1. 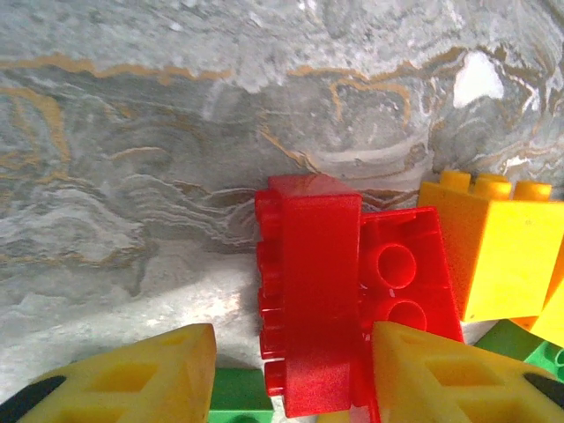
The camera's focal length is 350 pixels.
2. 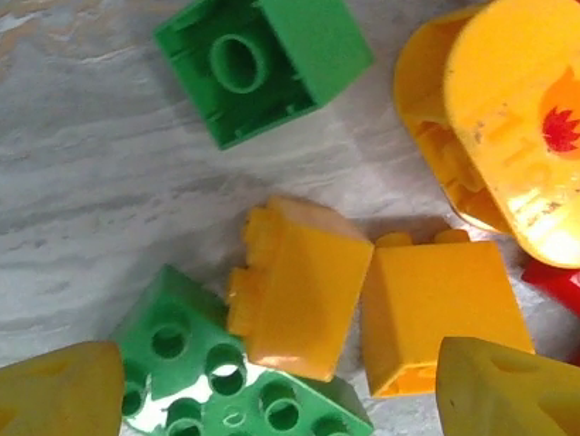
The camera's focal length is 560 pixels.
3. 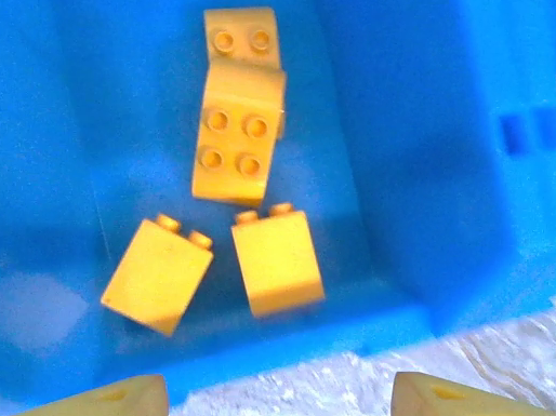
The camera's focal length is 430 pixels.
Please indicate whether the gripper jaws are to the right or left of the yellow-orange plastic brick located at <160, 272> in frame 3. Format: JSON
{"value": "right"}
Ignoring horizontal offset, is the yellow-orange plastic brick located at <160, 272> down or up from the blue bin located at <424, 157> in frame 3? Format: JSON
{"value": "down"}
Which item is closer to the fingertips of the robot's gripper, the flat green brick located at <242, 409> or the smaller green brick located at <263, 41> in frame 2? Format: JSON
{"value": "flat green brick"}
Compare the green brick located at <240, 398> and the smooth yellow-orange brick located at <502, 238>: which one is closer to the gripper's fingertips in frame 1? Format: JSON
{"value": "green brick"}
